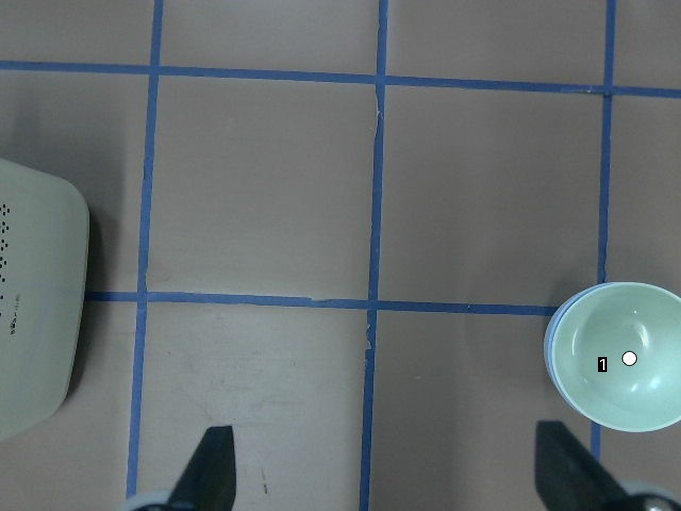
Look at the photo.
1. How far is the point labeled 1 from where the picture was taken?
50.6 cm
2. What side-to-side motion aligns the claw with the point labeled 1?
27.9 cm to the right
